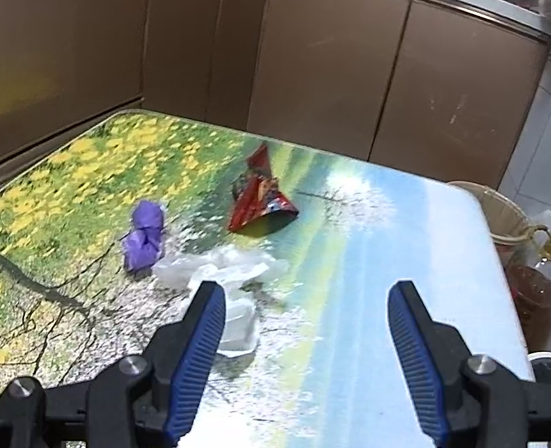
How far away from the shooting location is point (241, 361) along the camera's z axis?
0.275 m

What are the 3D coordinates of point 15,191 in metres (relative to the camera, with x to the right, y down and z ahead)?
(-0.307, -0.030, 0.388)

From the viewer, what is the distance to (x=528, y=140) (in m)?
0.965

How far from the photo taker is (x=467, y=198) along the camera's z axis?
53.1 cm

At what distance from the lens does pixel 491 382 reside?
0.068m

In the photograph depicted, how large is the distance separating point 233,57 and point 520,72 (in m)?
0.875

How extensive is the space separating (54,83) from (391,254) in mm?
551

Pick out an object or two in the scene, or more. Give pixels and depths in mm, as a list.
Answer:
- crumpled purple wrapper [144, 235]: 331 mm
- red snack packet [262, 203]: 388 mm
- landscape-printed table [313, 426]: 238 mm

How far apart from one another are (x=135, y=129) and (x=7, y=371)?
421mm

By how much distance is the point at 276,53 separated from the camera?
120.2 cm

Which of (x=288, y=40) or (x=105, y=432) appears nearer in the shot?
(x=105, y=432)

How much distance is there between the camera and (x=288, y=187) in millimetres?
484

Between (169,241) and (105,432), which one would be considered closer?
(105,432)

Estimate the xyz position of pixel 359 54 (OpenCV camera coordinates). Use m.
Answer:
(0.256, -0.520, 1.112)

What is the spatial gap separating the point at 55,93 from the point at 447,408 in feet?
2.151

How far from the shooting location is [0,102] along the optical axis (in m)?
0.437

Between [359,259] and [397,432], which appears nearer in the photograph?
[397,432]

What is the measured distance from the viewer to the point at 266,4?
3.689 ft
